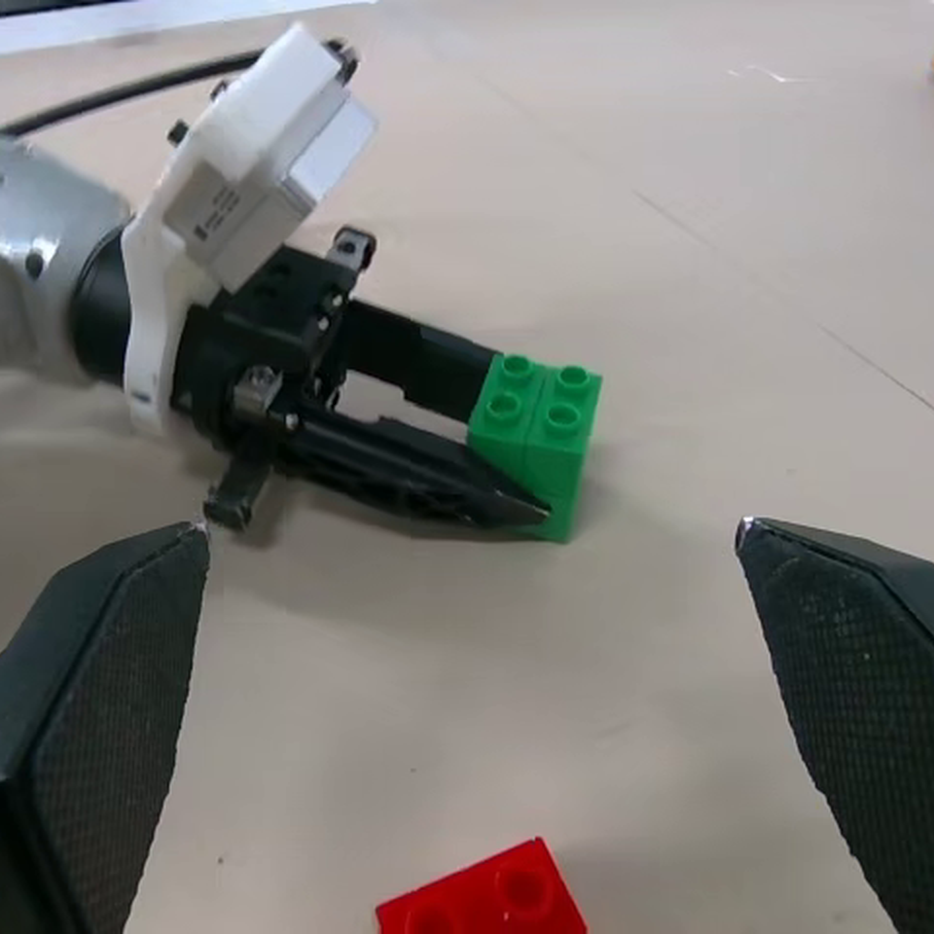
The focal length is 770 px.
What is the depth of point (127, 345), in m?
0.210
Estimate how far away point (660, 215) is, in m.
0.352
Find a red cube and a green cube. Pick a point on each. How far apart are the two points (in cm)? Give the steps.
Red cube: pixel (481, 899), depth ≈ 12.4 cm
Green cube: pixel (538, 438), depth ≈ 20.7 cm
Offset in the image plane ≈ 8.1 cm
Depth offset = 20.7 - 12.4 = 8.3 cm
Distance = sqrt(offset in the image plane^2 + depth offset^2) = sqrt(8.1^2 + 8.3^2) = 11.6 cm
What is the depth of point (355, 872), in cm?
15.5
